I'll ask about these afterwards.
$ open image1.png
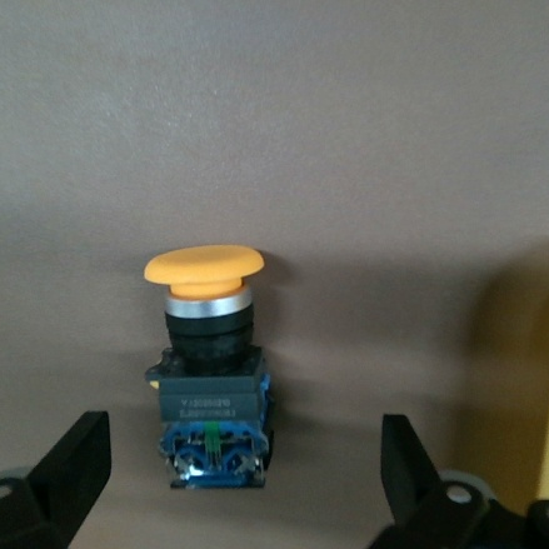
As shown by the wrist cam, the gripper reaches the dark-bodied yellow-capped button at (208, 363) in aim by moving up.
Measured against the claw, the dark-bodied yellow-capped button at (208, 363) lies left.
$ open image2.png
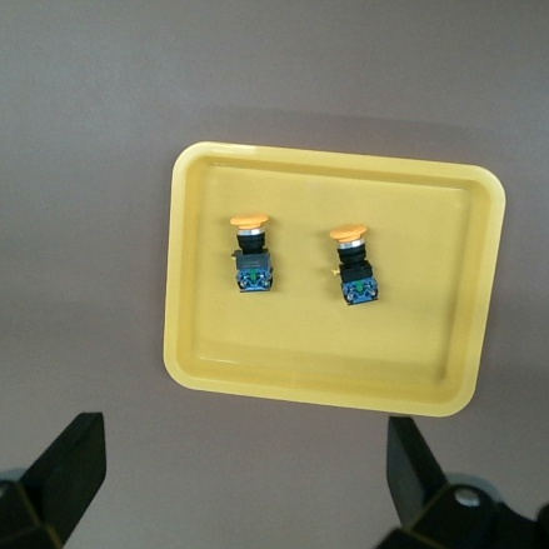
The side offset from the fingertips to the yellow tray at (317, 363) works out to 5.2 cm to the right.
